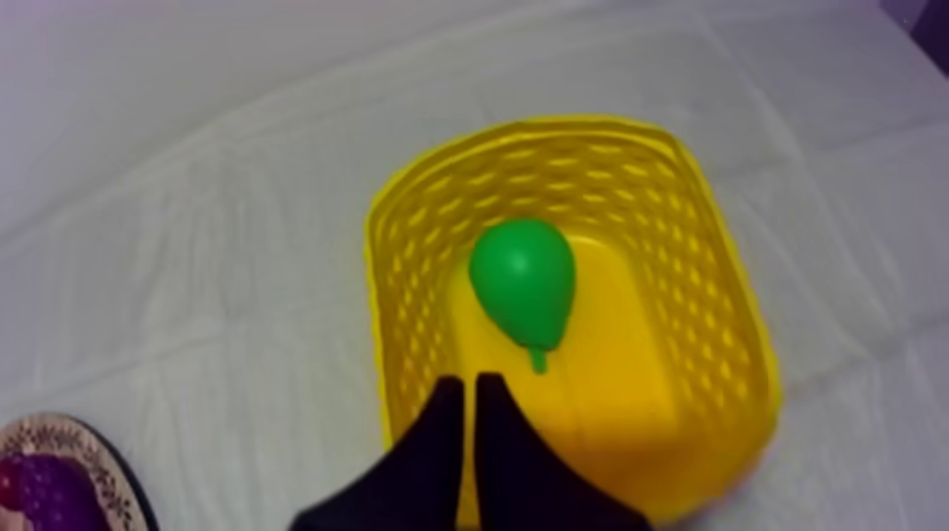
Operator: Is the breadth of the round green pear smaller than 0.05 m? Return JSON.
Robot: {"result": false}
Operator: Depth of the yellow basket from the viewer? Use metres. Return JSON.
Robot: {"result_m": 0.321}
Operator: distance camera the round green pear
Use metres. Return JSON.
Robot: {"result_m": 0.299}
